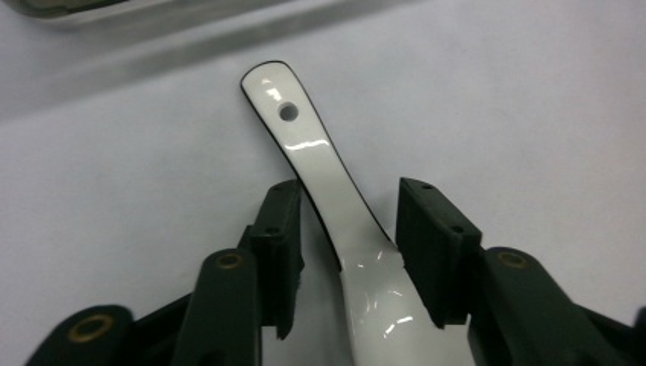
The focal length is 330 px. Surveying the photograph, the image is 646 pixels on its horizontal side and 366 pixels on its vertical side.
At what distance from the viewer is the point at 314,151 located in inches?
4.25

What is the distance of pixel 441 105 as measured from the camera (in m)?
0.123

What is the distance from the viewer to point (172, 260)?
10.0 cm

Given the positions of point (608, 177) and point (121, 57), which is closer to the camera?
point (121, 57)

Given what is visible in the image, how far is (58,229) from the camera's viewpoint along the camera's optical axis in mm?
94

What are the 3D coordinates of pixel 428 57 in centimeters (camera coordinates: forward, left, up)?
(12.3, -3.9, 4.7)

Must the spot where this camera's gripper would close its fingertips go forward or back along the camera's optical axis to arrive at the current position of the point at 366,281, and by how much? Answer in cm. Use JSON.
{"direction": "back", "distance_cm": 1.8}

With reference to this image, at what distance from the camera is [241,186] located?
0.106 m

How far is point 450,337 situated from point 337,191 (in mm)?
57

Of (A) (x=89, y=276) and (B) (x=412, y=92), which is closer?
(A) (x=89, y=276)

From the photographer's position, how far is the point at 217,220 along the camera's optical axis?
0.340 ft

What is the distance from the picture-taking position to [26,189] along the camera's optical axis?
0.093m

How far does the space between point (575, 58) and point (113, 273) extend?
0.189 meters

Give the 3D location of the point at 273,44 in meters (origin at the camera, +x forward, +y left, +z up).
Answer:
(0.110, 0.017, 0.046)

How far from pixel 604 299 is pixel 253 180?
0.149 m

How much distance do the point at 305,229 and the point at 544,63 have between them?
11.8 cm

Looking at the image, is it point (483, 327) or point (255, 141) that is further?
point (255, 141)

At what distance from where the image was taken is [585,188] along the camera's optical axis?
0.135m

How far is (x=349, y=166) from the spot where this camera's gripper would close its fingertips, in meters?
0.013

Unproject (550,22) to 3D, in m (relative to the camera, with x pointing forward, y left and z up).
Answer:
(0.135, -0.094, 0.066)

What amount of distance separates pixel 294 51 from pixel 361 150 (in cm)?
4.1

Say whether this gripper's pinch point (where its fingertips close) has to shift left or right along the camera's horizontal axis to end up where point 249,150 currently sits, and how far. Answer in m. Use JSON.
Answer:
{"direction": "left", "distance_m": 0.034}

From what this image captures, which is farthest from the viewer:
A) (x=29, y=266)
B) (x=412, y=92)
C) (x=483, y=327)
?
(x=412, y=92)

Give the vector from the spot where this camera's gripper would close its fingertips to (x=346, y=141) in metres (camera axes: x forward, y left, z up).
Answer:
(0.001, 0.002, 0.022)

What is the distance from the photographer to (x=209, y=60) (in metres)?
0.105

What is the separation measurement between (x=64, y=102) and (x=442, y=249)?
11.1cm

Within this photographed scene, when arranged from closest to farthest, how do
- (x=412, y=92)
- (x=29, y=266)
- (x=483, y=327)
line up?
(x=483, y=327)
(x=29, y=266)
(x=412, y=92)
